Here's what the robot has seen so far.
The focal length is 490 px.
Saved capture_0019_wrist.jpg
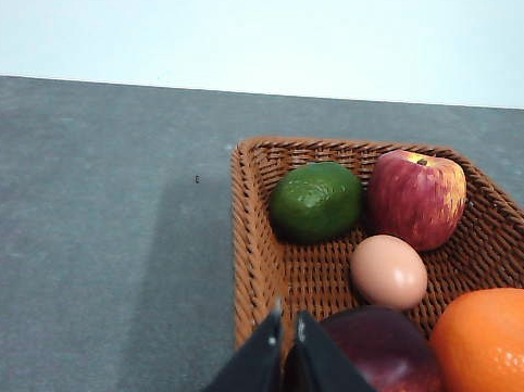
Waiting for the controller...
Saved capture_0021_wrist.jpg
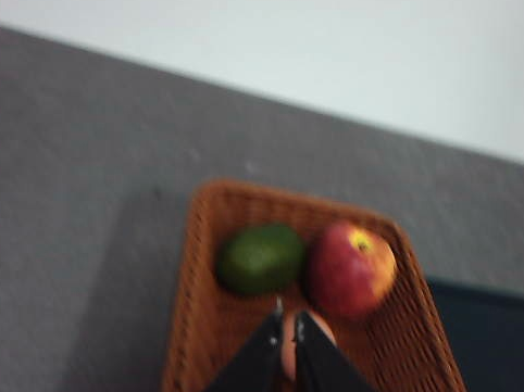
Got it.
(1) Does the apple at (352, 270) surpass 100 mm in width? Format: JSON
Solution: {"estimate": false}
